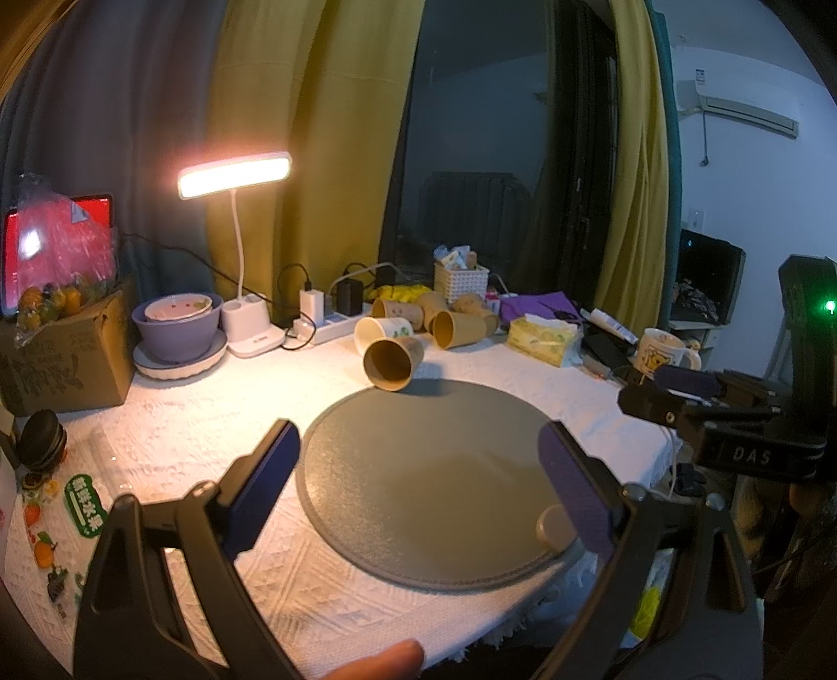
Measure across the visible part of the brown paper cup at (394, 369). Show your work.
True span ≈ 7.4 cm
Endpoints: (391, 337), (396, 391)
Apparent span = √((396 - 391)² + (391 - 337)²) = 54 px
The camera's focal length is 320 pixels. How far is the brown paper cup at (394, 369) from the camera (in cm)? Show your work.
Distance = focal length × true span / apparent span = 320 × 7.4 / 54 = 43.9 cm
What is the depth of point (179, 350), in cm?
38.1
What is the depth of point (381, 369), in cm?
45.8
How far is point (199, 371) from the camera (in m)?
0.395
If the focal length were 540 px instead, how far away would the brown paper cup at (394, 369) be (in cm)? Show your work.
Distance = focal length × true span / apparent span = 540 × 7.4 / 54 = 74.0 cm
